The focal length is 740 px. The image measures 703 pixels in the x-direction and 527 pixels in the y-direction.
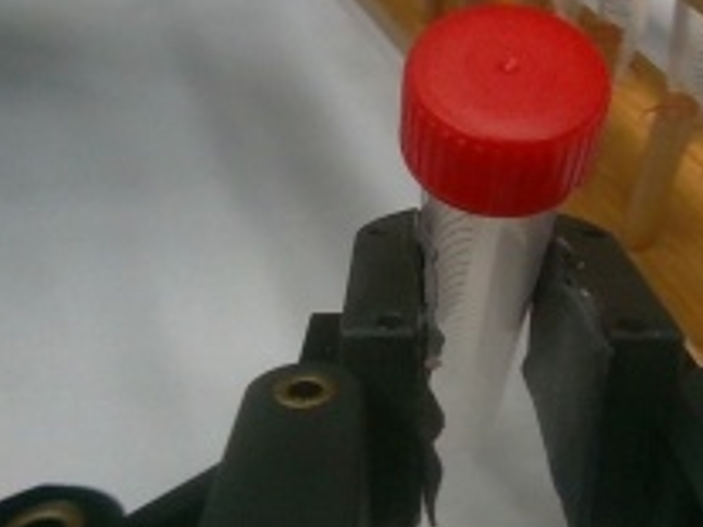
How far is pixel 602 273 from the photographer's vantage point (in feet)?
0.275

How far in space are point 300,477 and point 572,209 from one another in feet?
0.600

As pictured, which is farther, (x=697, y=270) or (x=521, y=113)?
(x=697, y=270)

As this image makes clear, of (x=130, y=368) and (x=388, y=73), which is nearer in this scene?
(x=130, y=368)

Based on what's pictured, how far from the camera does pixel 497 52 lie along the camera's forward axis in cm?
6.1

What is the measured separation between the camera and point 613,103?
24.6 centimetres

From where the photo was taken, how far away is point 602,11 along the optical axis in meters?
0.235

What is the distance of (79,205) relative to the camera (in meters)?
0.266

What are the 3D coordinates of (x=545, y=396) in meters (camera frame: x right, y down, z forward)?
(0.025, 0.017, 0.092)

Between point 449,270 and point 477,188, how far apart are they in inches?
0.98

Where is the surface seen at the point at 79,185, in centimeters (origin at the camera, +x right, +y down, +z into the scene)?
(-9.7, -2.8, 27.1)

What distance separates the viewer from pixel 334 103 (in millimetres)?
282

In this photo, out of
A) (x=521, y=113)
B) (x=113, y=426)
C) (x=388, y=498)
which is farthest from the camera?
(x=113, y=426)

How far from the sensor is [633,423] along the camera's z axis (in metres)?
0.075

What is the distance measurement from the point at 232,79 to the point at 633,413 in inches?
9.81

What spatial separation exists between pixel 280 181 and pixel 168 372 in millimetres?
78

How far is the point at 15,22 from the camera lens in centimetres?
32.7

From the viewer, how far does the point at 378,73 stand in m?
0.290

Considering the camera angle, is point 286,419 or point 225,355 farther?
point 225,355

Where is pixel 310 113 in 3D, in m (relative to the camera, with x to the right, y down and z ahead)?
(-0.015, -0.057, 0.280)

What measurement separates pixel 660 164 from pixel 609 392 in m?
0.128

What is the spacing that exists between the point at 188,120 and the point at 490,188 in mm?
239

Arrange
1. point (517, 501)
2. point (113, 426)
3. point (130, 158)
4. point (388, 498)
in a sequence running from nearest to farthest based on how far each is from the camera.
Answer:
1. point (388, 498)
2. point (517, 501)
3. point (113, 426)
4. point (130, 158)
